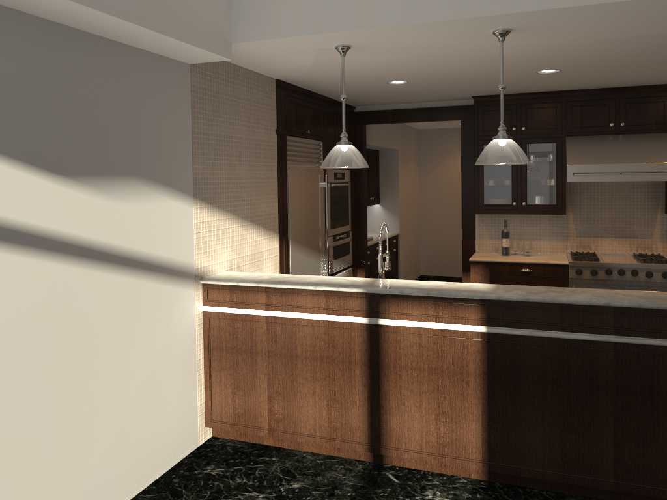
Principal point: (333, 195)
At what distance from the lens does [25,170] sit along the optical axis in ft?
8.26

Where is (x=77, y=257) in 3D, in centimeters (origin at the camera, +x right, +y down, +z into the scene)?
(-125, 30, 280)

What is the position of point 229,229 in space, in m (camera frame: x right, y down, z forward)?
(-0.75, 0.24, 4.14)

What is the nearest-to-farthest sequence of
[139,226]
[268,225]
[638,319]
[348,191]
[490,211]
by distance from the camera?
1. [638,319]
2. [139,226]
3. [268,225]
4. [490,211]
5. [348,191]

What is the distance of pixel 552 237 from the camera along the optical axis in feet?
20.2

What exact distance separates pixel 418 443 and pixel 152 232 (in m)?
1.97

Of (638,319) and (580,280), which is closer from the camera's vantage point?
(638,319)

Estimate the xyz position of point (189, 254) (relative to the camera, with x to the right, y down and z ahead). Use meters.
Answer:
(-0.92, 0.38, 3.68)

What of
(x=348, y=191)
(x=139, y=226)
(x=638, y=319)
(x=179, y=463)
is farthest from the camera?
(x=348, y=191)

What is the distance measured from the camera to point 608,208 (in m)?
5.95

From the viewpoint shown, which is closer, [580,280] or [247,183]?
[247,183]

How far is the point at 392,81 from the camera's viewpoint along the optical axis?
200 inches

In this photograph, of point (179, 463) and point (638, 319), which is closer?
point (638, 319)

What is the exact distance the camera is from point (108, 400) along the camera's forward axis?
2991 mm

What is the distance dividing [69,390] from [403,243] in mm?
6682

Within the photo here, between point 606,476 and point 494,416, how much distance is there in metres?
0.62

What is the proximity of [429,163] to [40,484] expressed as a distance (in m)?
8.33

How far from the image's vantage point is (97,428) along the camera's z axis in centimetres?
292

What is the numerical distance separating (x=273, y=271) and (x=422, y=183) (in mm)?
5816

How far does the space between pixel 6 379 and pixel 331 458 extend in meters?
1.98

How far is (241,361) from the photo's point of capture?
373 centimetres

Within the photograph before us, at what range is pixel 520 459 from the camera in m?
3.15

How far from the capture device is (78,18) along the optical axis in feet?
8.63
